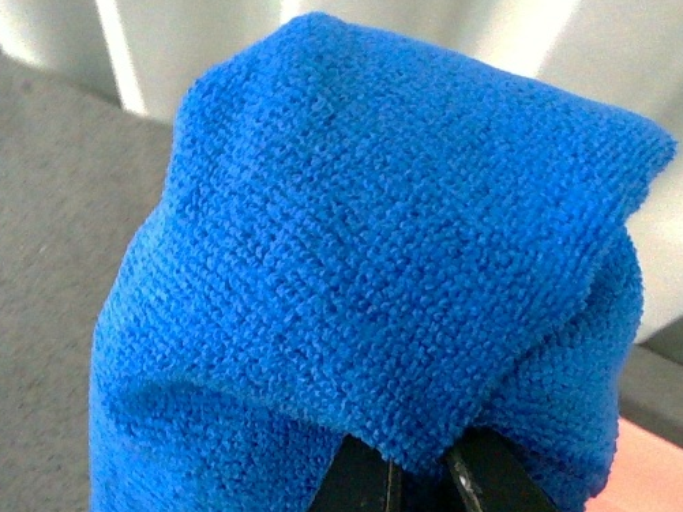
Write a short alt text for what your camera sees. A bright blue, fuzzy cloth is bunched up at a dark gripper, above a speckled grey surface.
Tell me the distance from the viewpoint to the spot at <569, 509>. 8.4 centimetres
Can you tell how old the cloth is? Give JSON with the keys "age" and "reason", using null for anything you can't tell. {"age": null, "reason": "a photo can't show how old the cloth is"}
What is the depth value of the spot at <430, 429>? 7.6 centimetres
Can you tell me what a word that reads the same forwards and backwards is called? A palindrome
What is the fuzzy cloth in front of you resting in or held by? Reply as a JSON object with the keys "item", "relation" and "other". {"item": "blue cloth", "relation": "held in", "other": "black gripper"}
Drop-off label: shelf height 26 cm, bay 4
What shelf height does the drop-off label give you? 26 cm
